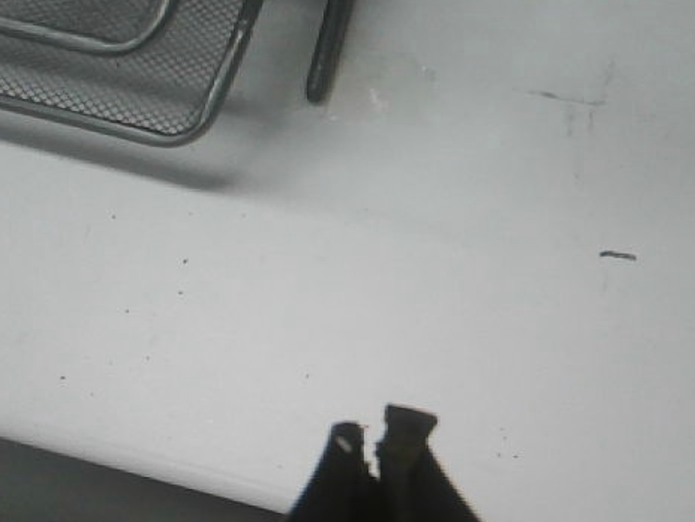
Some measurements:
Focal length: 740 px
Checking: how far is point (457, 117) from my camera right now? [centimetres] 34.6 centimetres
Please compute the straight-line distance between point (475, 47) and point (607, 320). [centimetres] 14.3 centimetres
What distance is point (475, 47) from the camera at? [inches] 14.0 inches
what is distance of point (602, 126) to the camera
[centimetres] 33.8 centimetres
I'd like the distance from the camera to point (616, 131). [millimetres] 337 millimetres
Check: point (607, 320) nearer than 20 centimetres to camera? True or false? False
